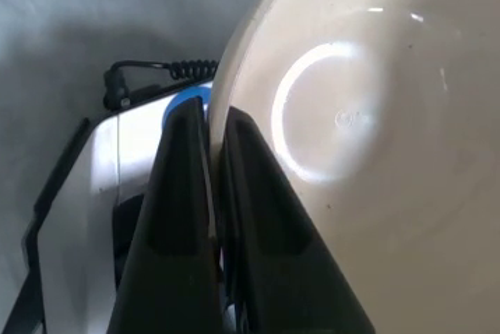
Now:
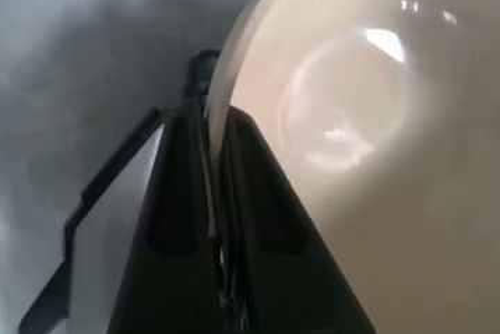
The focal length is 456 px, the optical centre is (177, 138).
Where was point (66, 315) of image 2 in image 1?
[42, 322]
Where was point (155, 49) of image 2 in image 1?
[64, 78]
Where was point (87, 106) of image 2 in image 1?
[12, 140]
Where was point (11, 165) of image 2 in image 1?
out of view
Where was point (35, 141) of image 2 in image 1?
out of view
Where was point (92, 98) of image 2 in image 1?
[15, 132]
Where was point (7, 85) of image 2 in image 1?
out of view
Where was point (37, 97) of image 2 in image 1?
out of view
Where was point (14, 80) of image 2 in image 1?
out of view
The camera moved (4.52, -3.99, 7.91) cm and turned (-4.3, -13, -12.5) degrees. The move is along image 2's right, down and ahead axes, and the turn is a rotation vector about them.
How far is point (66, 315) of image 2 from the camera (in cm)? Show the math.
Same point in image 1: (42, 322)
Lens distortion: small
Without the rotation = (42, 322) rotated by (4.3, 13, 12.5) degrees = (120, 256)
Parallax in y = 256 − 315 = -59 px
Pixels from centre = 256 − 138 = 118 px
Depth = (focal length × move down − pixels from centre × move ahead) ÷ parallax = (456 × (-3.99) − 118 × 7.91) ÷ (-59) = (-1819.44 − 933.38) ÷ (-59) = -2752.82 ÷ (-59) = 46.7 cm
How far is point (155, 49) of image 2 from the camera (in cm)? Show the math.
Same point in image 1: (64, 78)
Lens distortion: small
Without the rotation = (64, 78) rotated by (4.3, 13, 12.5) degrees = (187, 33)
Parallax in x = 187 − 155 = 32 px
Pixels from centre = 187 − 177 = 10 px
Depth = (focal length × move right − pixels from centre × move ahead) ÷ parallax = (456 × 4.52 − 10 × 7.91) ÷ 32 = (2061.12 − 79.1) ÷ 32 = 1982.02 ÷ 32 = 61.9 cm
